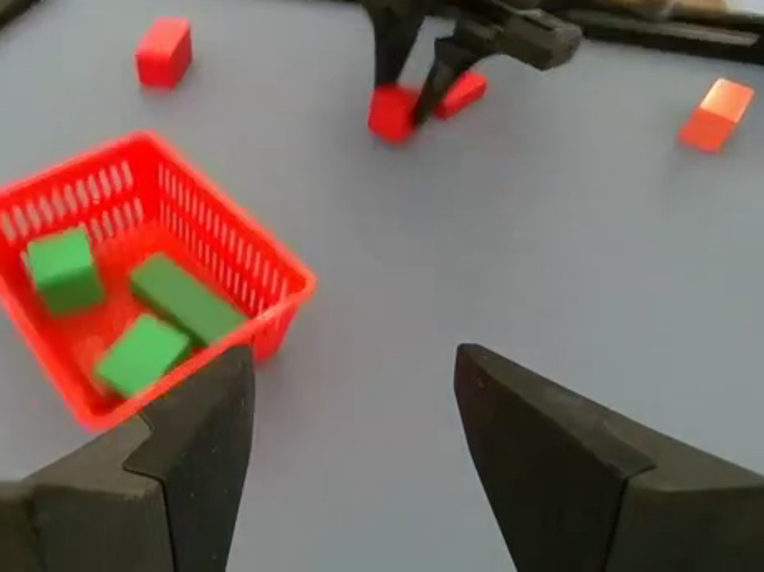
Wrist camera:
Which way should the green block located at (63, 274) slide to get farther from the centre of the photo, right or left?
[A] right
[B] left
[B]
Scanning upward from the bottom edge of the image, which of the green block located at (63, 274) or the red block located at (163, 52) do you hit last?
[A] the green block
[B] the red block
[B]
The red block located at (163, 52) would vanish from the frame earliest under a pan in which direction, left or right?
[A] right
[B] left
[A]
